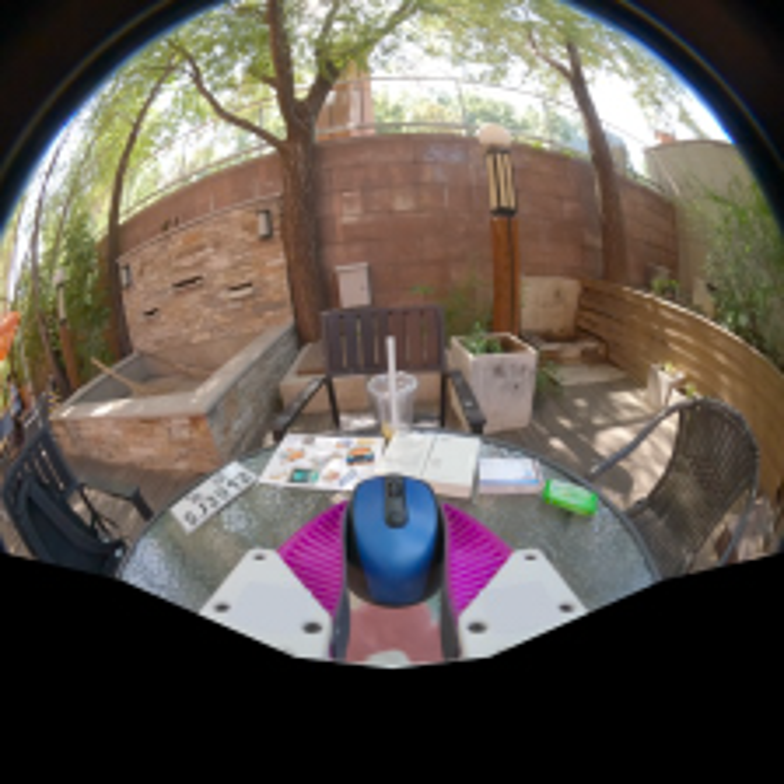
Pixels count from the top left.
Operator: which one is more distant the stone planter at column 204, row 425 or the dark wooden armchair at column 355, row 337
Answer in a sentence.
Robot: It would be the stone planter.
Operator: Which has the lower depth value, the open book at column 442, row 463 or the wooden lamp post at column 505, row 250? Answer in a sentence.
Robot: It's the open book.
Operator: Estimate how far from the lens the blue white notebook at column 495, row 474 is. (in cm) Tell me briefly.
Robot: Roughly 44 centimetres from the viewpoint.
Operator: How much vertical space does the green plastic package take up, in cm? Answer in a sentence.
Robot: Its top is 2 centimetres up.
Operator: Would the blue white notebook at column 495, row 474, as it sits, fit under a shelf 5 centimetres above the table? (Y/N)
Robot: Y.
